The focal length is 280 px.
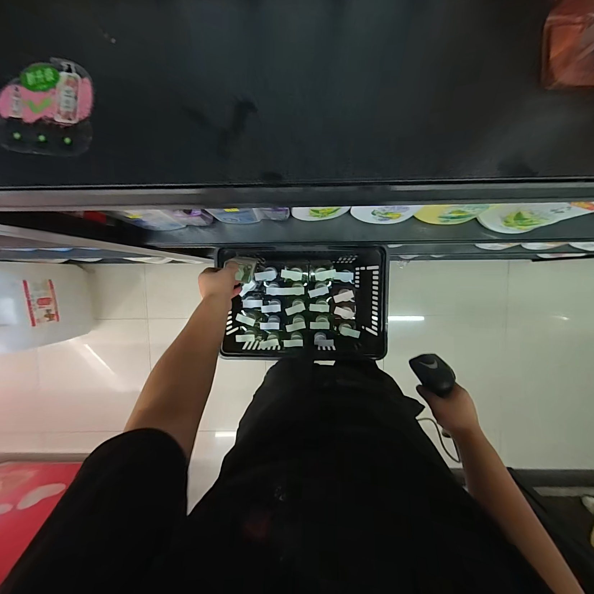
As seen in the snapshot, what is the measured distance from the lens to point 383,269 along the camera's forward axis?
0.756m

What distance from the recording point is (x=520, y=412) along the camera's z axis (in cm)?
146.9

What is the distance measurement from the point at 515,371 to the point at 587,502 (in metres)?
0.587

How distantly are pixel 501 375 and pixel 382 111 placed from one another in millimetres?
1743

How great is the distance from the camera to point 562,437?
1.419m

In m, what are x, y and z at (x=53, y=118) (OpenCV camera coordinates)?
(-0.172, -0.126, 0.196)

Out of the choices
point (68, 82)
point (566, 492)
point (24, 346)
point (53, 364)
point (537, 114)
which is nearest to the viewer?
point (68, 82)

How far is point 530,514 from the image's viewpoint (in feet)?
1.307

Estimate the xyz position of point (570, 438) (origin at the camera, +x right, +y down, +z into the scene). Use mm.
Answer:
(1388, 720, 1416)

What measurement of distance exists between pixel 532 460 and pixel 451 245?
134.4 cm

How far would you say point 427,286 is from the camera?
162.2 cm

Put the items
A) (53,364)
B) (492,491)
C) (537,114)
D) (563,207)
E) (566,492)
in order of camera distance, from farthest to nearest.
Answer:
(53,364), (566,492), (492,491), (563,207), (537,114)

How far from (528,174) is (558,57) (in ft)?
0.234

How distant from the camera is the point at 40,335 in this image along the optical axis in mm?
1109

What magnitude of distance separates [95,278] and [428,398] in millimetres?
1649

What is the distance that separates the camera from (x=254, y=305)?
80.9 cm

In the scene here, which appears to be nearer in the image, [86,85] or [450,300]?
[86,85]

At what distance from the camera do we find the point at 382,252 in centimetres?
75.2

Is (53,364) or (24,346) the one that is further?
(53,364)

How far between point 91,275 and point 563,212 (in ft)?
5.924

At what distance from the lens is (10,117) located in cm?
19.6

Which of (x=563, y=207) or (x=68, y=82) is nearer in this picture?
(x=68, y=82)

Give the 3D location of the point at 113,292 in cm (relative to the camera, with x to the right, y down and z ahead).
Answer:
(-99.0, -2.6, 150.1)
